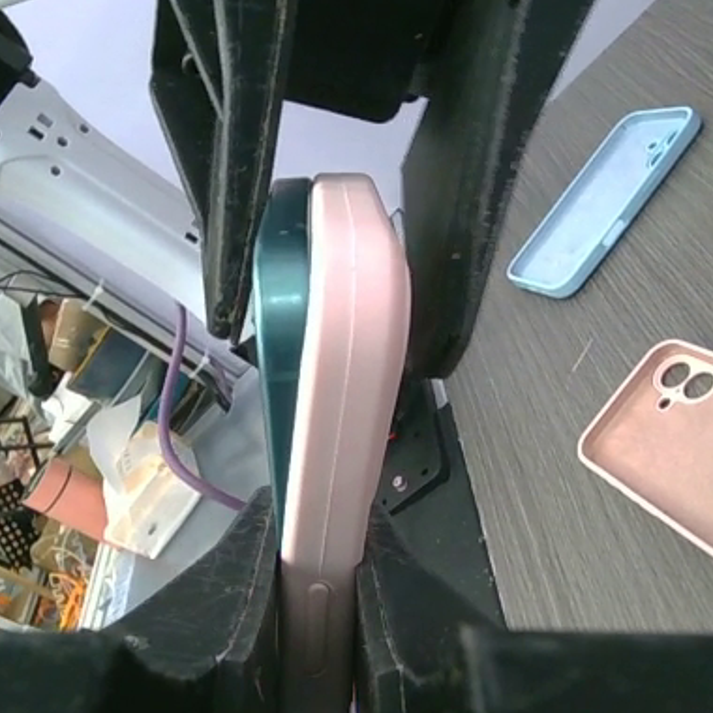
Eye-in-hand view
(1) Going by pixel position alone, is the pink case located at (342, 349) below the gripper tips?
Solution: No.
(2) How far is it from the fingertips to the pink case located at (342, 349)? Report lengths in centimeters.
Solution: The fingertips are 6.5 cm from the pink case located at (342, 349).
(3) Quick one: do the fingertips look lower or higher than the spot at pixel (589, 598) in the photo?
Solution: In the photo, the fingertips appear higher than the spot at pixel (589, 598).
